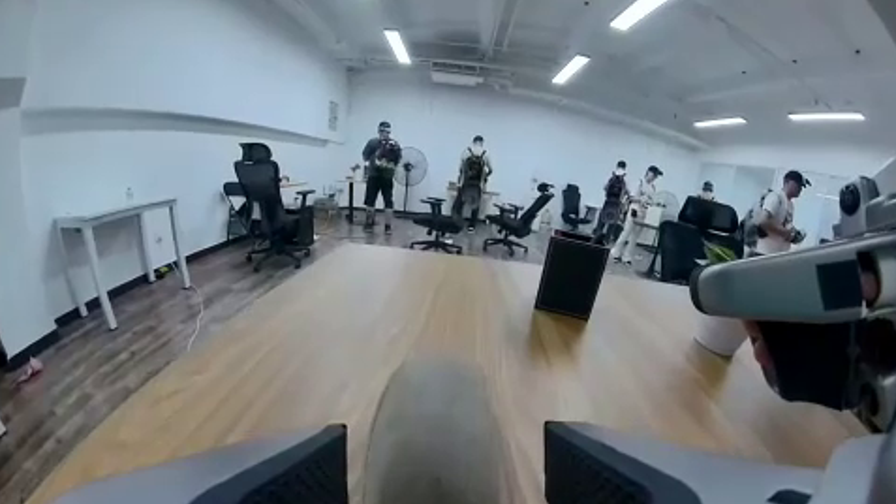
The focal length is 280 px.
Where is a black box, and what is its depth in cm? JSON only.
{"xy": [573, 267], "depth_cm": 39.4}
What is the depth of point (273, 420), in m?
0.188
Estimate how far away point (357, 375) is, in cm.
25.5
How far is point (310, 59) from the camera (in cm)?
348.7
